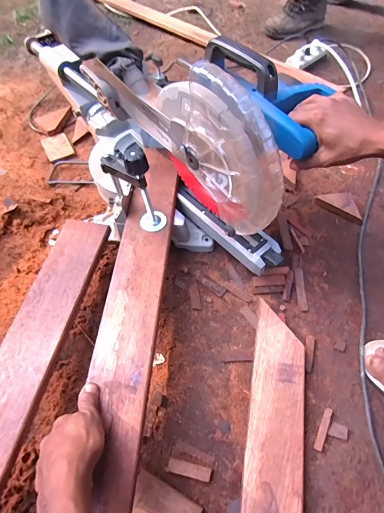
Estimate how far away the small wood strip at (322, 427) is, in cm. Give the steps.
Edges: (329, 408), (317, 451)
Real size ≈ 7.3 cm
Apparent size = sqrt((329 - 317)^2 + (451 - 408)^2) = 45 px
Focal length ≈ 320 px
Distance from the camera = focal length * real size / apparent size = 320 * 7.3 / 45 = 51.9 cm
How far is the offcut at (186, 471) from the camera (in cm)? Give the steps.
Edges: (167, 463), (211, 476)
Real size ≈ 7.0 cm
Apparent size = sqrt((211 - 167)^2 + (476 - 463)^2) = 46 px
Distance from the camera = focal length * real size / apparent size = 320 * 7.0 / 46 = 48.7 cm
